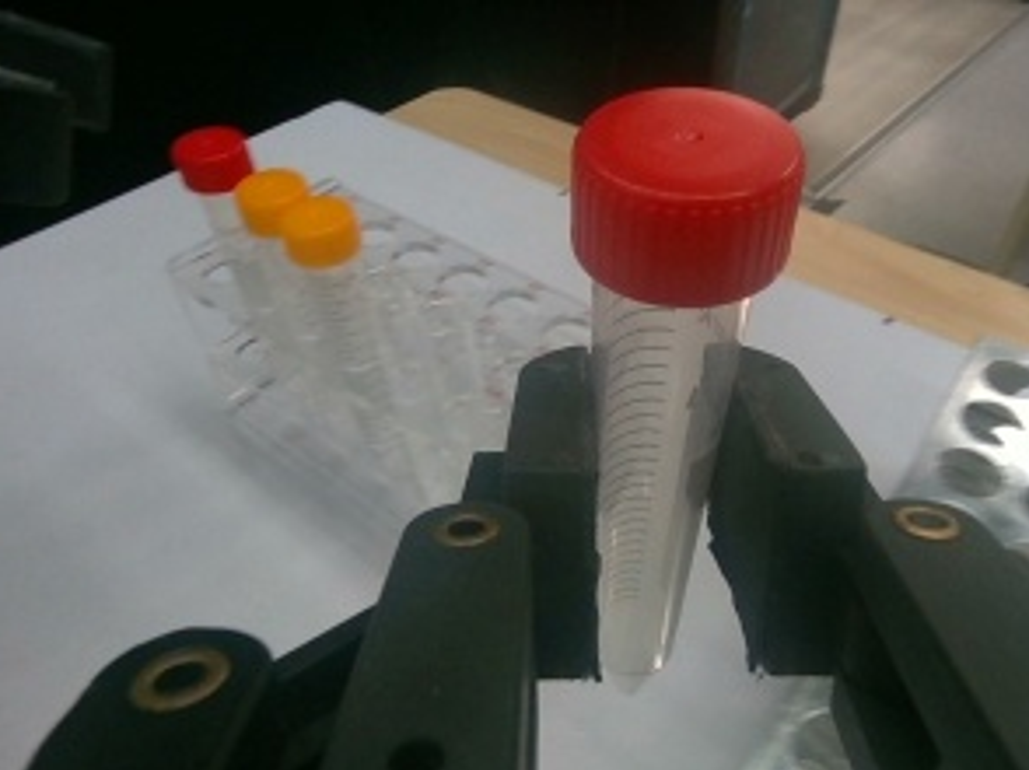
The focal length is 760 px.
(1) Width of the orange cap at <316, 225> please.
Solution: 2.0 centimeters
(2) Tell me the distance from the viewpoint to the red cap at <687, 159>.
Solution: 6.1 centimeters
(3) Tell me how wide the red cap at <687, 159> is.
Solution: 1.9 centimeters
